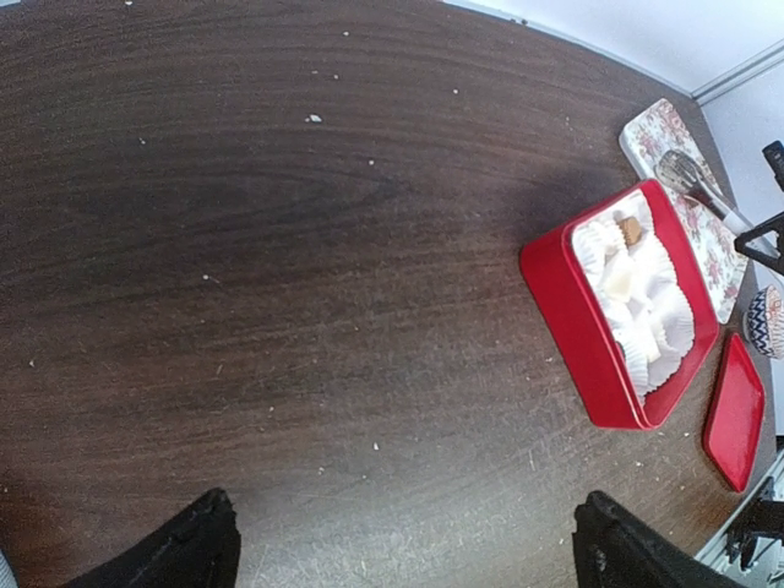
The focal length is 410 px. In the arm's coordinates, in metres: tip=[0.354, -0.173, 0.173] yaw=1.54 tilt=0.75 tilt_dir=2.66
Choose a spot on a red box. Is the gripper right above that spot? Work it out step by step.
Red box: pixel (554, 275)
Going straight down, the gripper lands at: (306, 449)
Offset right in the image ≈ 0.170 m
Offset up in the image ≈ 0.123 m
Image right, in the arm's axes = (cos(yaw), sin(yaw)) = (cos(1.54), sin(1.54)) = (0.031, 1.000)
Image up, in the arm's axes = (-sin(yaw), cos(yaw)) = (-1.000, 0.031)
Move = offset right × image right + offset up × image up = 0.170 × (0.031, 1.000) + 0.123 × (-1.000, 0.031) = (-0.118, 0.174) m
Target = tip + move = (0.354, -0.173) + (-0.118, 0.174) = (0.236, 0.001) m
Length of the move = √((-0.118)² + 0.174²) = 0.210 m
Lined up (within 0.02 m)? 0.210 ≥ 0.02, so no
